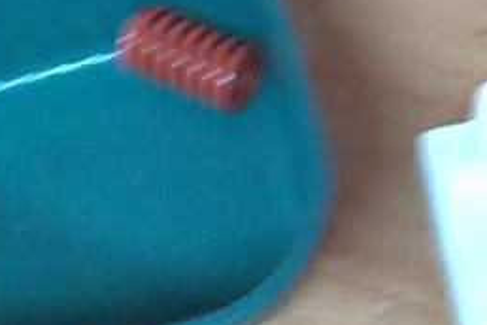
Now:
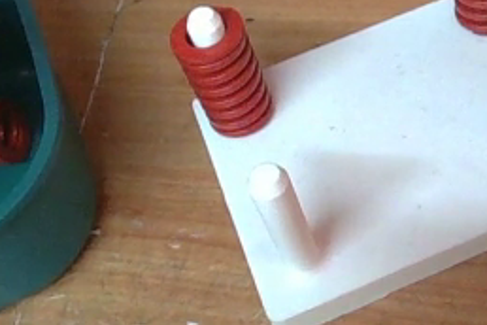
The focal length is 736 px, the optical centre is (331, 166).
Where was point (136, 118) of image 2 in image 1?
[345, 129]
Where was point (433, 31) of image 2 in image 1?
out of view
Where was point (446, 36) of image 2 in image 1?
out of view
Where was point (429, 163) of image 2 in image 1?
out of view
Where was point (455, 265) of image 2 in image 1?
out of view
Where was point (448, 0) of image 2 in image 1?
out of view
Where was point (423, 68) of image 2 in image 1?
out of view
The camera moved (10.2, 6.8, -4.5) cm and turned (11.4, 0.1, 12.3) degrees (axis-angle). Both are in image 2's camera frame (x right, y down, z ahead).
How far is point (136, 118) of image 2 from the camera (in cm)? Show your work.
In image 1: (345, 129)
Lens distortion: small
Without the rotation = (345, 129) rotated by (-11.4, -0.1, -12.3) degrees = (351, 273)
Shift in x = 351 − 136 = 215 px
Pixels from centre = 351 − 331 = 20 px
Depth = (focal length × move right − pixels from centre × move ahead) ÷ shift = (736 × 10.2 − 20 × (-4.5)) ÷ 215 = (7507.2 − (-90)) ÷ 215 = 7597.2 ÷ 215 = 35.3 cm
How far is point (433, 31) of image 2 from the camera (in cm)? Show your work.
In image 1: out of view, so can't triangulate
Estimated depth ≈ 33.5 cm
